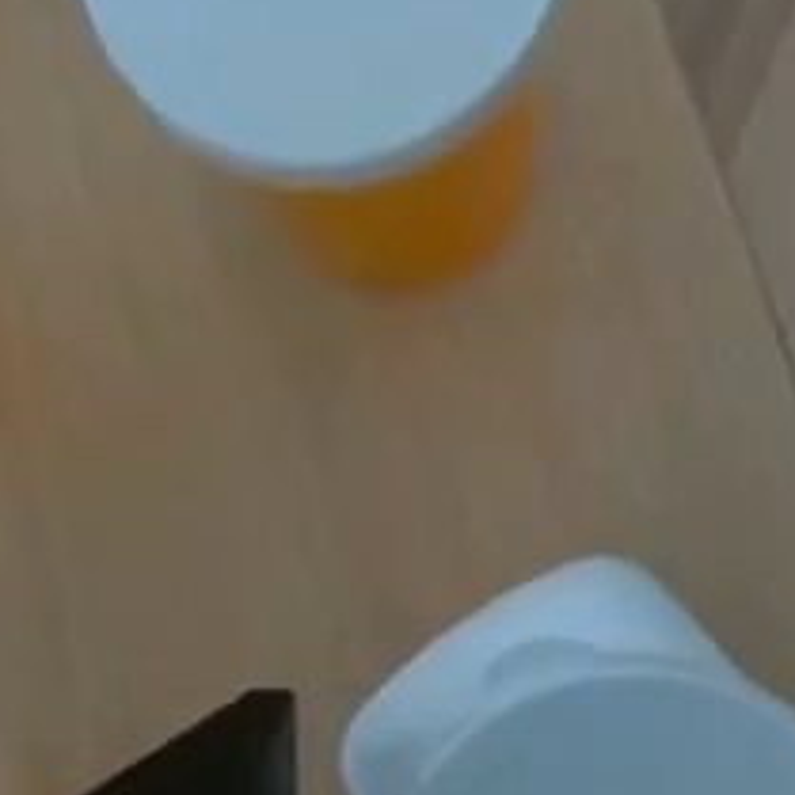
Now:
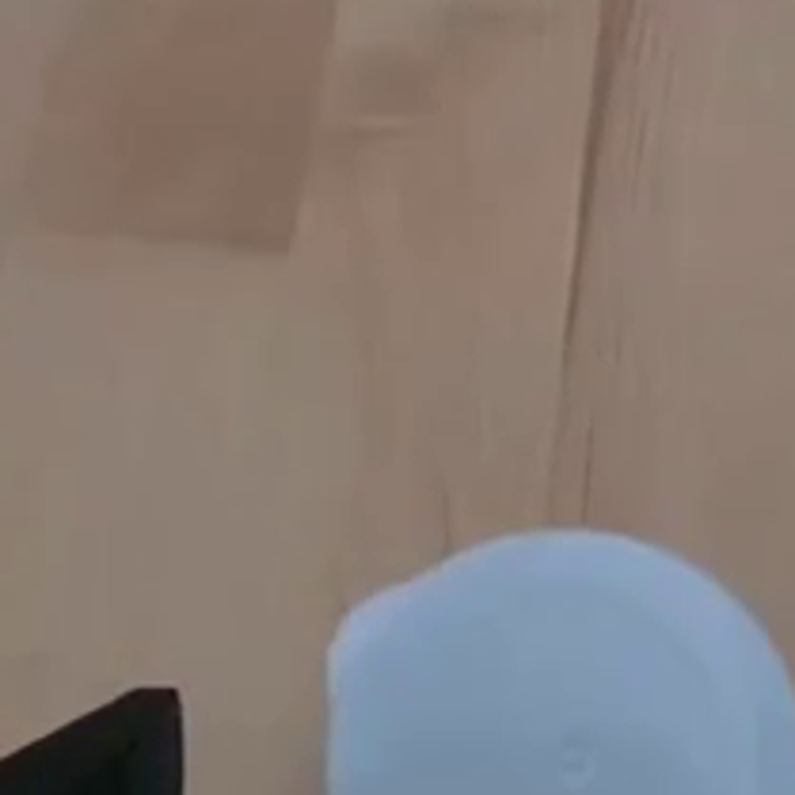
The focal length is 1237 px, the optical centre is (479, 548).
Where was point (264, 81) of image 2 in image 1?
out of view
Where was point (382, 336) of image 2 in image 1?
out of view
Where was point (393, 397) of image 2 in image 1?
out of view
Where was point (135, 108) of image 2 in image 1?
out of view
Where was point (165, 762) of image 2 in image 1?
on the gripper
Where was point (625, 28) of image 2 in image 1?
out of view
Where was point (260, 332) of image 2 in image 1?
out of view
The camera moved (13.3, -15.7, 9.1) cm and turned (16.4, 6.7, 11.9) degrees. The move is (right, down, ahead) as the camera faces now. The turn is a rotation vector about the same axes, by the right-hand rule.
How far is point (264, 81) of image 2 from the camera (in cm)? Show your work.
Match in image 1: out of view, so can't triangulate
Estimated depth ~ 21.0 cm
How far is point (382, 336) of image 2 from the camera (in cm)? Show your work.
Match in image 1: out of view, so can't triangulate
Estimated depth ~ 19.7 cm
